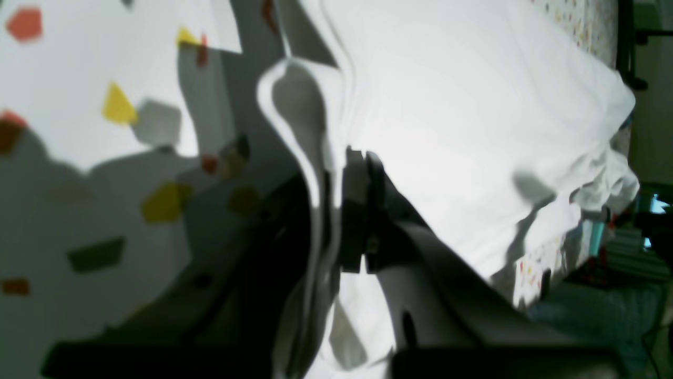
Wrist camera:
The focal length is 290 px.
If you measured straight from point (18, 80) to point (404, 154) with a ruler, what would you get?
5.7 inches

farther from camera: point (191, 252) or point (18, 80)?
Point (191, 252)

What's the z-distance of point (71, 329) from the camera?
3.0 inches

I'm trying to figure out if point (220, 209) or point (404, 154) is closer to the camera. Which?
Point (220, 209)

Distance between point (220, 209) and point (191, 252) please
0.7 inches

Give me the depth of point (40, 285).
2.8 inches

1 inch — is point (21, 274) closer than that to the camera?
No

